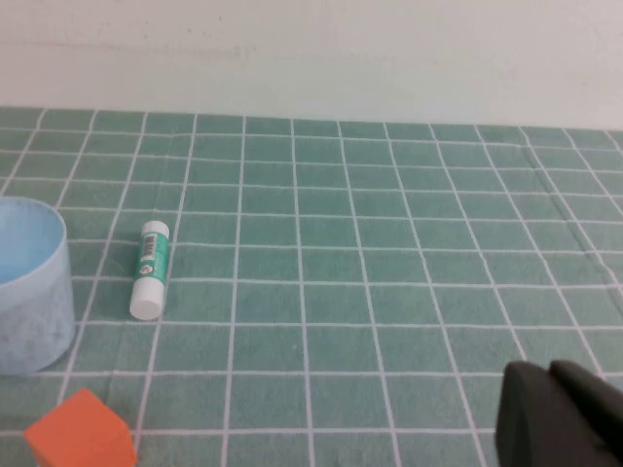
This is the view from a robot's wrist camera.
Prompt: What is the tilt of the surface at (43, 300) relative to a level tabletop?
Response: 83°.

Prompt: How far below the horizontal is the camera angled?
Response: 40°.

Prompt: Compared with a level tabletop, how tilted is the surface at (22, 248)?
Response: 81°.

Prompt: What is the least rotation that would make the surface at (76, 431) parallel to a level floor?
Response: 1°.

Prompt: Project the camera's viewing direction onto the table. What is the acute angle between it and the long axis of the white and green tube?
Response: 10°.

